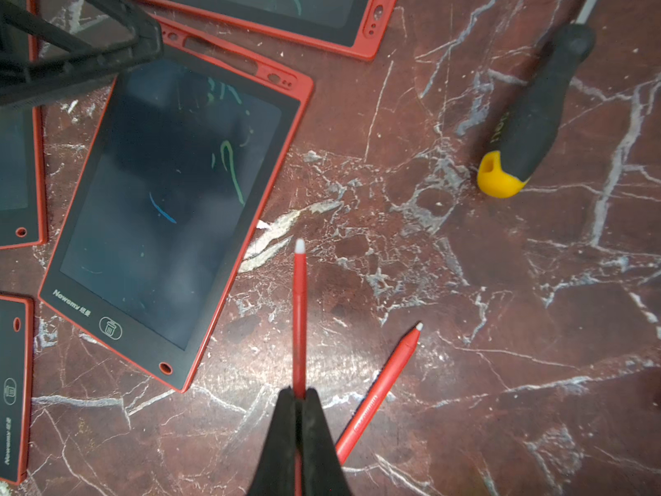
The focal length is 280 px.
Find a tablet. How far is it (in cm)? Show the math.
Location: (200, 122)
Edge pixels: (106, 345), (231, 44)
Apparent size = sqrt((231 - 106)^2 + (345 - 44)^2) = 326 px
Real size ≈ 22.6 cm
Distance = focal length * real size / apparent size = 280 * 22.6 / 326 = 19.4 cm
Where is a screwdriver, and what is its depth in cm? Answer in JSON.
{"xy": [524, 133], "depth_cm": 14.0}
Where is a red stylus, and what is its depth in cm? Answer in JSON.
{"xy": [403, 352], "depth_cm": 17.2}
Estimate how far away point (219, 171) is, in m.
0.19
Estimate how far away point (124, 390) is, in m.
0.21
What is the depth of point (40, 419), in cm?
23.0
